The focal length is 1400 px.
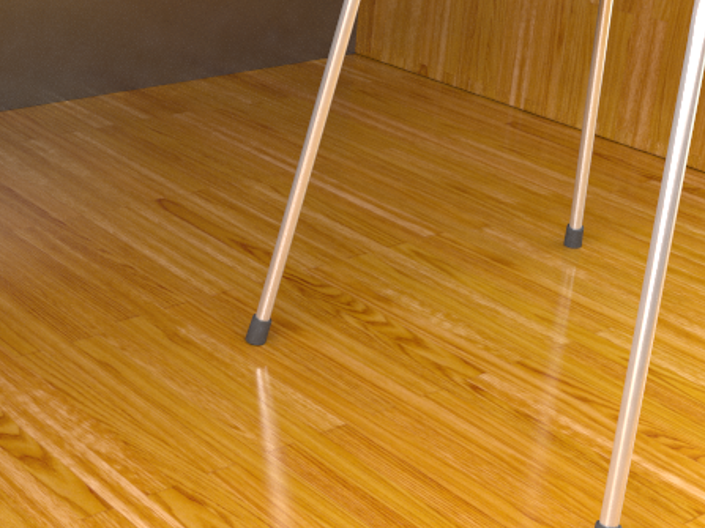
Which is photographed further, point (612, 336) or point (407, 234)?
point (407, 234)

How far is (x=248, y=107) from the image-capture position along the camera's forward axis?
1785 millimetres

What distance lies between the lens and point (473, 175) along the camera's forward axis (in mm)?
1610

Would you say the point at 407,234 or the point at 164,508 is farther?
the point at 407,234

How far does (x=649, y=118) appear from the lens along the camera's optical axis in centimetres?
172

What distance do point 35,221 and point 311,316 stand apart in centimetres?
33

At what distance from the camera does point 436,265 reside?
4.46ft

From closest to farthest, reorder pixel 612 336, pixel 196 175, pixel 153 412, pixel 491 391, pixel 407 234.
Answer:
pixel 153 412 < pixel 491 391 < pixel 612 336 < pixel 407 234 < pixel 196 175

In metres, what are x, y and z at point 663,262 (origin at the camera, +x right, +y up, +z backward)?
(0.19, 0.00, -0.89)

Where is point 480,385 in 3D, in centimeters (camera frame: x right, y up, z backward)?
(10, -10, -114)

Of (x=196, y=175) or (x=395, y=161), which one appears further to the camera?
(x=395, y=161)

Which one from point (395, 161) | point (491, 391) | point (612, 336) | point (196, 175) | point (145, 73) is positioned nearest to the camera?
point (491, 391)

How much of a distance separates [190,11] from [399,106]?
305 mm

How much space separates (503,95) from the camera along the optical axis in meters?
1.88

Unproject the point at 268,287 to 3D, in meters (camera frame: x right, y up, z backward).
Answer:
(-0.07, -0.02, -1.15)

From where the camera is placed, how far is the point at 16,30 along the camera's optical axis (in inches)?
65.6

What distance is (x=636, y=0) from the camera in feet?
5.57

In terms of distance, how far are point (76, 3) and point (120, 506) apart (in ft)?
3.09

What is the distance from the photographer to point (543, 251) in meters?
1.42

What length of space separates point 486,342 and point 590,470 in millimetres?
204

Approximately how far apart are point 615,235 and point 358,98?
503mm

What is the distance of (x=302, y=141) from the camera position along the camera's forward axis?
1677 mm

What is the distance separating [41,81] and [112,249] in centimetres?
47
